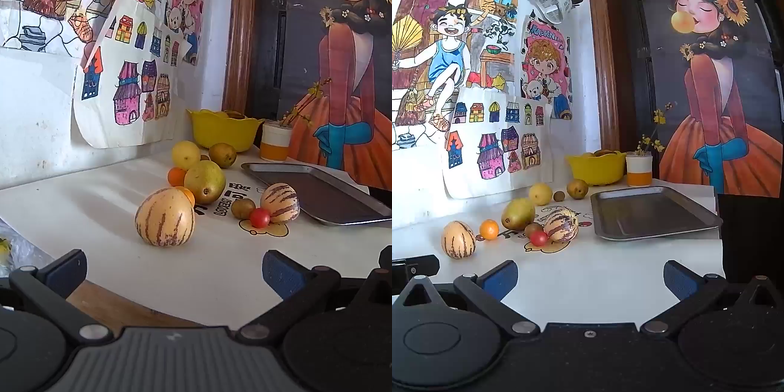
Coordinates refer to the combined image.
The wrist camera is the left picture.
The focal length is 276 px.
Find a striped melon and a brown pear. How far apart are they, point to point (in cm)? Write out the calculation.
Striped melon: pixel (164, 218), depth ~ 22.1 cm
Brown pear: pixel (222, 155), depth ~ 53.2 cm
Gap in the image plane ~ 13.3 cm
Depth gap = 53.2 - 22.1 = 31.1 cm
Total distance = sqrt(gap in the image plane**2 + depth gap**2) = sqrt(13.3**2 + 31.1**2) = 33.8 cm
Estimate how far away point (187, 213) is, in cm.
22.7
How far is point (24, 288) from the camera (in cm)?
7.4
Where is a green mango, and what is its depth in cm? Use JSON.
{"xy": [205, 181], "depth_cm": 32.2}
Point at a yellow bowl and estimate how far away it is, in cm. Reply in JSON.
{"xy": [222, 129], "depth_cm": 65.2}
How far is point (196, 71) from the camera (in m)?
0.741
